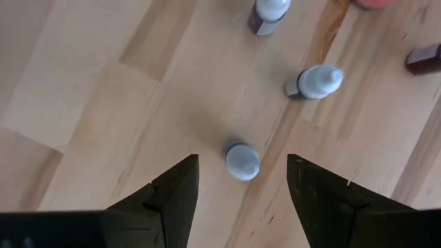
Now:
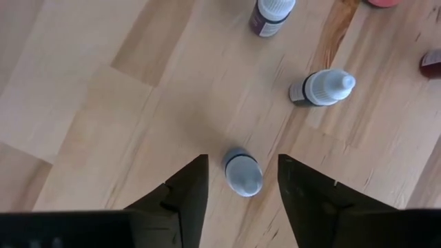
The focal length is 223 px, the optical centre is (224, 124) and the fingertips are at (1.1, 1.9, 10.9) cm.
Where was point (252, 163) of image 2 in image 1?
[250, 151]
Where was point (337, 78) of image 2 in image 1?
[327, 72]
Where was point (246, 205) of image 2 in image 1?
[245, 189]
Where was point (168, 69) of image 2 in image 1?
[172, 65]
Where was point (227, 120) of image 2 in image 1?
[227, 113]
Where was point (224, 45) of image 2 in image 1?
[224, 43]
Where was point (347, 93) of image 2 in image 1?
[336, 86]
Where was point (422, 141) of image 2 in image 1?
[407, 133]
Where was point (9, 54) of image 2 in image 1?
[22, 48]
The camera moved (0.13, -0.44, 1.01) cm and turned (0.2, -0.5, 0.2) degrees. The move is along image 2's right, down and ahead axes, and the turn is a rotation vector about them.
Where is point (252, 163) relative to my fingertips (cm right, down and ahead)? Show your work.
Same point in image 1: (250, 151)
Lens distortion: small
Without the rotation = (250, 151) rotated by (-0.2, 0.5, -0.2) degrees = (252, 152)
Shift in y = 152 − 163 = -11 px
Pixels from centre = 152 − 124 = 28 px
Depth = (focal length × move down − pixels from centre × move ahead) ÷ shift = (223 × (-0.44) − 28 × 1.01) ÷ (-11) = (-98.12 − 28.28) ÷ (-11) = -126.4 ÷ (-11) = 11.5 cm
Right of the camera = (x − centre x) × depth ÷ focal length = (252 − 224) × 11.5 ÷ 223 = 1.4 cm
Down from the camera = (y − centre y) × depth ÷ focal length = (163 − 124) × 11.5 ÷ 223 = 2.0 cm
From the fingertips = (right, down, depth) − fingertips = (1.4, 2.0, 11.5) − (1.1, 1.9, 10.9) = (0.3, 0.1, 0.6) cm
Between the fingers? maybe
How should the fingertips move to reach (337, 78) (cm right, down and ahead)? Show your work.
Same point in image 1: (327, 72)
Lens distortion: small
Without the rotation = (327, 72) rotated by (-0.2, 0.5, -0.2) degrees = (329, 72)
Shift in x = 329 − 337 = -8 px, too small to triangulate
Depth ≈ 9.8 cm
Right of the camera = (x − centre x) × depth ÷ focal length = (337 − 224) × 9.8 ÷ 223 = 5.0 cm
Down from the camera = (y − centre y) × depth ÷ focal length = (78 − 124) × 9.8 ÷ 223 = -2.0 cm
From the fingertips = (right, down, depth) − fingertips = (5.0, -2.0, 9.8) − (1.1, 1.9, 10.9) = (3.9, -3.9, -1.1) cm
Between the fingers? no
